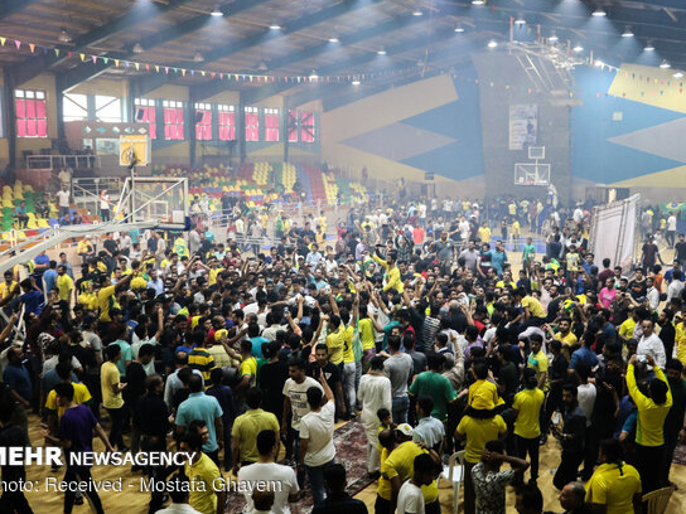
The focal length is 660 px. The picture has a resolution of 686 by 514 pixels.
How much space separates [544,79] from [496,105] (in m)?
2.78

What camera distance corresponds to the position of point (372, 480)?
6831mm

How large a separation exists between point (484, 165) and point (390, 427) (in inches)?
1177

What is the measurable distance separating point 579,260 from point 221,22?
13.3 meters

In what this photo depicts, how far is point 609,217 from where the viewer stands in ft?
50.1

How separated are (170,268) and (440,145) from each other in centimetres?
2522

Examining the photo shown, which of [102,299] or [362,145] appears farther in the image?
[362,145]

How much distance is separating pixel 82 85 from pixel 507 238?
59.6ft

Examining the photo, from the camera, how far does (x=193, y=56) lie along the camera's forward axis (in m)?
24.9

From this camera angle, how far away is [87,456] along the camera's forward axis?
567 centimetres

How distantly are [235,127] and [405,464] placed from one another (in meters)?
30.6

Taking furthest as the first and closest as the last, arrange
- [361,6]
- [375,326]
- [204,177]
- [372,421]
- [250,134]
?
[250,134]
[204,177]
[361,6]
[375,326]
[372,421]

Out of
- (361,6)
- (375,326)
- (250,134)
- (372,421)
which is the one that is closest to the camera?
(372,421)

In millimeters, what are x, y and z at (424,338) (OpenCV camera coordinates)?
(1070, 1069, 8622)

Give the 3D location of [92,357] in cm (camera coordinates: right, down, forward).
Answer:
(-285, 114, 750)

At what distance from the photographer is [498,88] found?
32.4 metres

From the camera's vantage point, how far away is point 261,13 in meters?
20.6

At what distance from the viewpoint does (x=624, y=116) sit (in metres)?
29.9

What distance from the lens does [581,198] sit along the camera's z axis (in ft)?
104

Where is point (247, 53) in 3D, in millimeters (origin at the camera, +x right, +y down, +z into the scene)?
(-3741, -8007, 25866)

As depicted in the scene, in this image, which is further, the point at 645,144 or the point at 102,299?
the point at 645,144

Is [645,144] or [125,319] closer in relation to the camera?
[125,319]

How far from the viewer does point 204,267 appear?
487 inches
